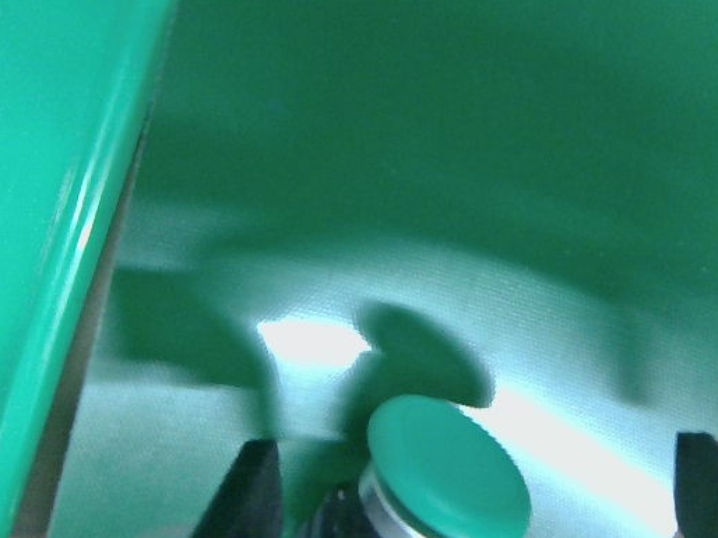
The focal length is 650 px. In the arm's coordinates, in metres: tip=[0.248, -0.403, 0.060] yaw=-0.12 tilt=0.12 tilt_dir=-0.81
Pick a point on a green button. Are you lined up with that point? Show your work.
Green button: pixel (439, 461)
Going straight down, the gripper lands at: (472, 450)
Offset right in the image ≈ -0.010 m
Offset up in the image ≈ 0.011 m
Image right, in the arm's axes = (cos(yaw), sin(yaw)) = (cos(-0.12), sin(-0.12)) = (0.993, -0.120)
Image up, in the arm's axes = (-sin(yaw), cos(yaw)) = (0.120, 0.993)
Move = offset right × image right + offset up × image up = -0.010 × (0.993, -0.120) + 0.011 × (0.120, 0.993) = (-0.009, 0.012) m
New position = tip + move = (0.248, -0.403) + (-0.009, 0.012) = (0.239, -0.391) m
Distance to move = √((-0.009)² + 0.012²) = 0.015 m
Lined up (within 0.02 m)? 0.015 < 0.02, so yes
